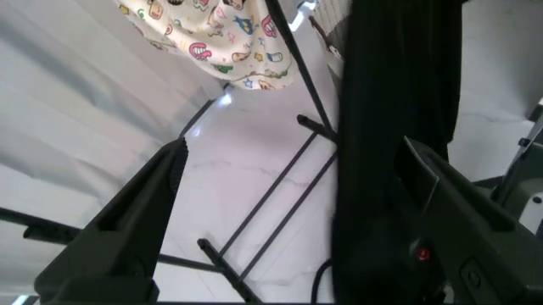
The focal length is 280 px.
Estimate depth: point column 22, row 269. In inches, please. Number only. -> 51.5
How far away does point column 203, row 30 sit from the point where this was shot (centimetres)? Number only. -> 57.4
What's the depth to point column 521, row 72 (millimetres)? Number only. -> 1021
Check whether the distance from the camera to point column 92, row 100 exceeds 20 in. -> Yes
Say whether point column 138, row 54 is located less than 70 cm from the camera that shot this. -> No
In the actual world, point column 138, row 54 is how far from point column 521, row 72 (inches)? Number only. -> 62.5
